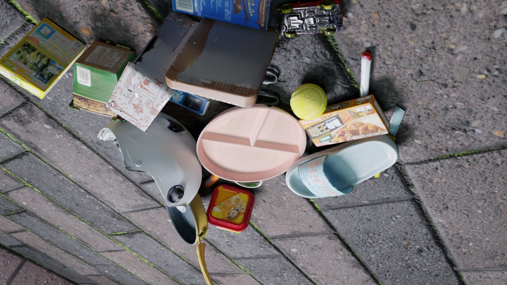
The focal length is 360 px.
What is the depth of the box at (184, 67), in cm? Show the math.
Edges: (107, 106), (276, 34)
True size ≈ 29.3 cm
Apparent size = √((276 − 107)² + (106 − 34)²) = 184 px
Depth = focal length × true size / apparent size = 360 × 29.3 / 184 = 57.3 cm
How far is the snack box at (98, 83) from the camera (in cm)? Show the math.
Edges: (108, 44), (91, 112)
True size ≈ 13.7 cm
Apparent size = √((108 − 91)² + (112 − 44)²) = 70 px
Depth = focal length × true size / apparent size = 360 × 13.7 / 70 = 70.5 cm
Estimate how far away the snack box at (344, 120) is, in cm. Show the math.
Edges: (305, 131), (383, 112)
True size ≈ 15.1 cm
Apparent size = √((383 − 305)² + (131 − 112)²) = 80 px
Depth = focal length × true size / apparent size = 360 × 15.1 / 80 = 68.0 cm
